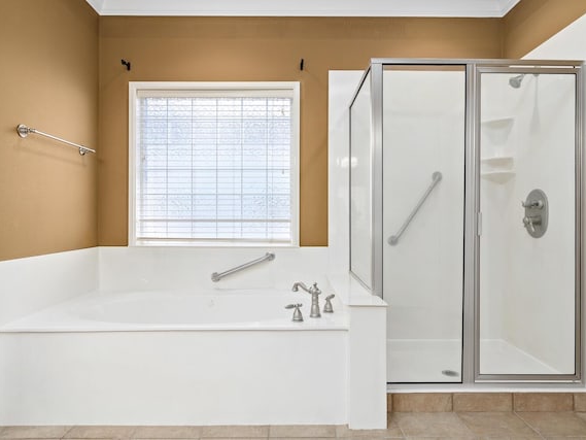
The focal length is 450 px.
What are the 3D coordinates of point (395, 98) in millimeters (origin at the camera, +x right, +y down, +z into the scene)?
(568, -670, 2476)

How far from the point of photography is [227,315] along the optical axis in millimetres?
3108

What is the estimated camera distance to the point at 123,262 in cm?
333

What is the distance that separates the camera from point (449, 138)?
99.9 inches

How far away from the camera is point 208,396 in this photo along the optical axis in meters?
2.21

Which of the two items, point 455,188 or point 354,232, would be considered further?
point 354,232

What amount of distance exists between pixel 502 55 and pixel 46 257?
133 inches

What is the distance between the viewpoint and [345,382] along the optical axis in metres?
2.22

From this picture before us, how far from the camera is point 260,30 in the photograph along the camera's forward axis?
3293 millimetres

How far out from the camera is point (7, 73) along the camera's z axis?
2.25 m

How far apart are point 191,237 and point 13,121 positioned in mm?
1414

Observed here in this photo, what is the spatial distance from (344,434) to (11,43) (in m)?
2.54

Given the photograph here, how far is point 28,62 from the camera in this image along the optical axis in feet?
7.95

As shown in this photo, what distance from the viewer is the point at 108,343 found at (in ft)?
7.21

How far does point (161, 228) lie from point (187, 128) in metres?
0.78

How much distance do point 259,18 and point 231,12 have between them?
20 cm

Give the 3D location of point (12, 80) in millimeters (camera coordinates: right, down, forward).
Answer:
(-1427, -708, 2291)

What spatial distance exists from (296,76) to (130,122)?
1268 millimetres

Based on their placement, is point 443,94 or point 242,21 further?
point 242,21

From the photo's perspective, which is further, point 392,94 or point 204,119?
point 204,119

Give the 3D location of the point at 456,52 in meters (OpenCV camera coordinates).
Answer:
(1.22, -1.25, 3.34)
